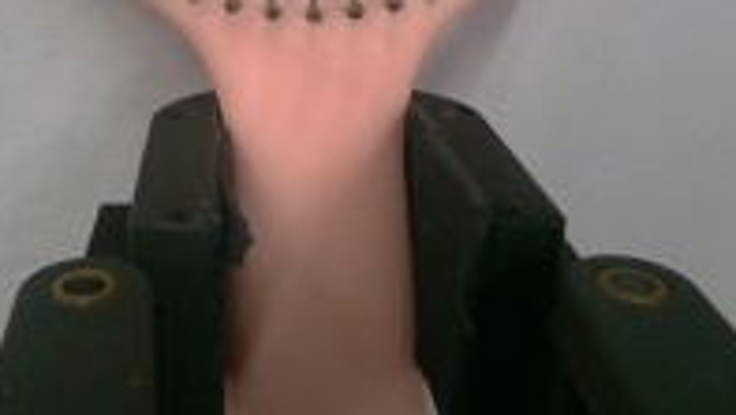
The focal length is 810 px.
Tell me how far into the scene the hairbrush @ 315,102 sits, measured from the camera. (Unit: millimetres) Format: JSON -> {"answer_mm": 94}
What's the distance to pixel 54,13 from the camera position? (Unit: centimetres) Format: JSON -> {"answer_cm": 11}
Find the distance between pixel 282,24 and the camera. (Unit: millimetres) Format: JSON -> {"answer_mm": 95}
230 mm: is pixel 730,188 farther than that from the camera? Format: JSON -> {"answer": false}
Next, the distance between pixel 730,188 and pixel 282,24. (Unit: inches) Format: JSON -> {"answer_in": 3}
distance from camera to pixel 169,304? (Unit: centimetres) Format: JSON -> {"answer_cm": 7}
